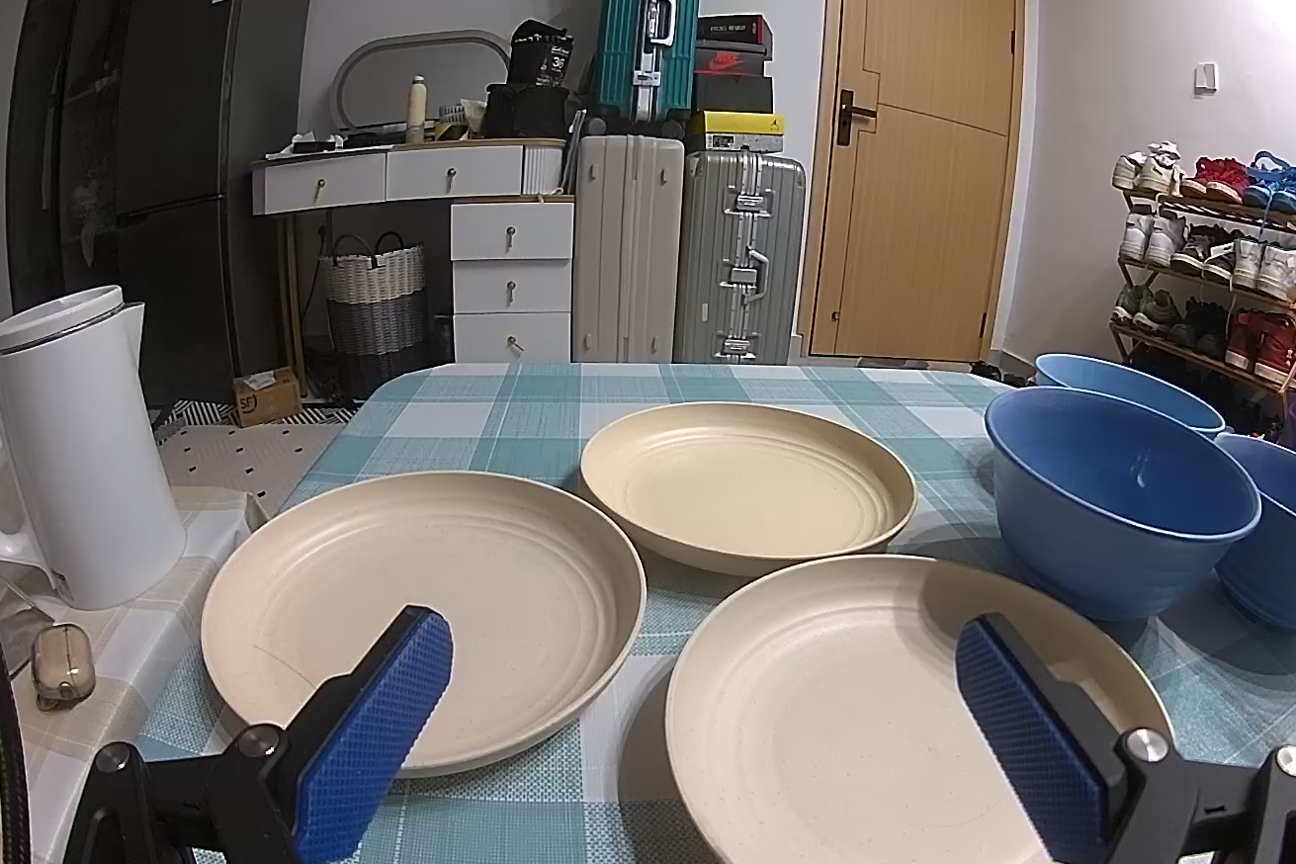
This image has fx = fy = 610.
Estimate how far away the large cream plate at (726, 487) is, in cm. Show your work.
Actual size ≈ 22.5 cm
Opposite edges: (582, 463), (910, 515)
Apparent size = √((910 − 582)² + (515 − 463)²) = 332 px
Depth = focal length × actual size ÷ apparent size = 610 × 22.5 ÷ 332 = 41.3 cm
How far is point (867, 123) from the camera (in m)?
2.526
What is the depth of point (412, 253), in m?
1.910
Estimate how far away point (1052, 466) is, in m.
0.393
